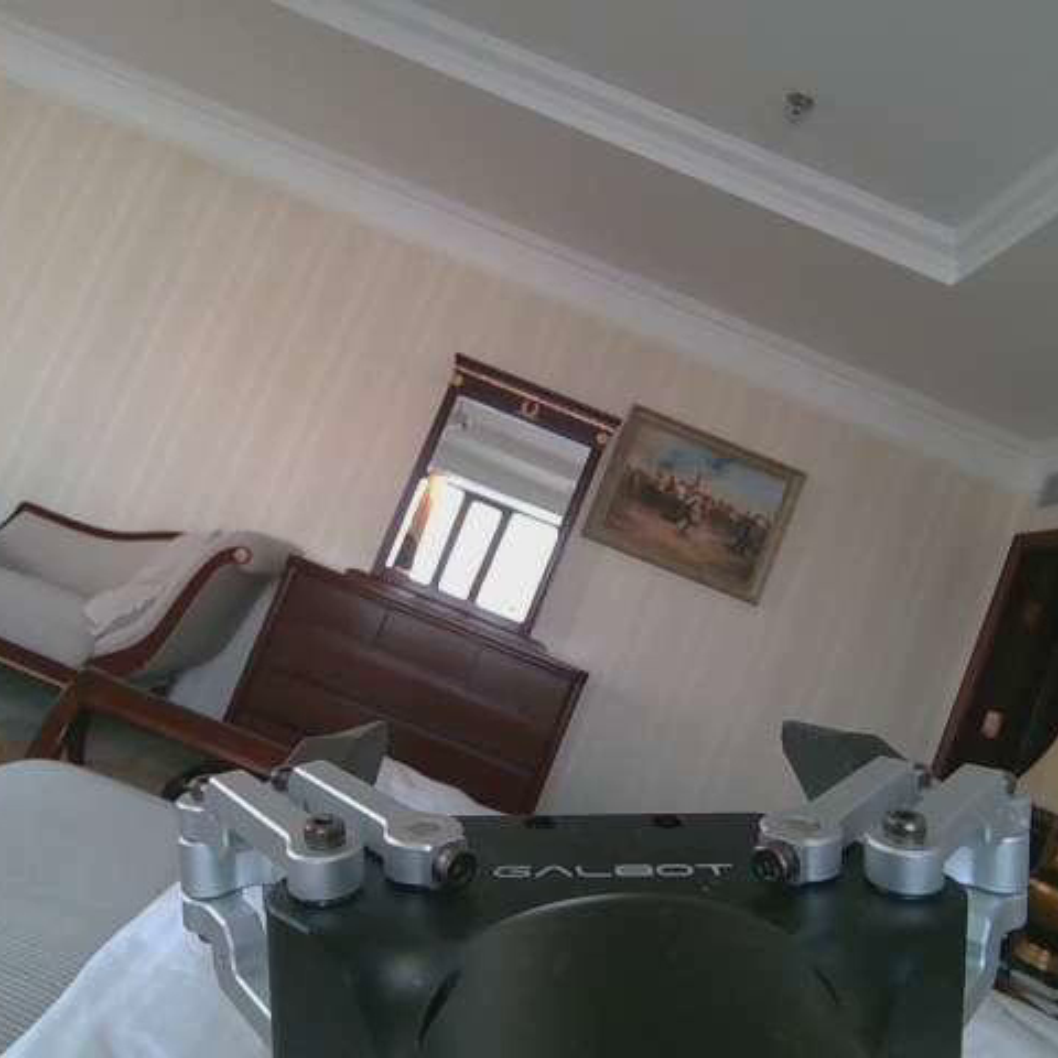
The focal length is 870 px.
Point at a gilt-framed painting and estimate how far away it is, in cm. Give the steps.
Pixel: (695, 505)
Endpoints: (606, 469), (781, 538)
Size in the image = sqrt((781 - 606)^2 + (538 - 469)^2) = 188 px
Physical size: about 80.6 cm
Depth = focal length * physical size / size in the image = 870 * 80.6 / 188 = 373.0 cm
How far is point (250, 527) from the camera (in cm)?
361.8
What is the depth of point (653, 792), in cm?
363.5
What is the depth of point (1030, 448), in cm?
381.2
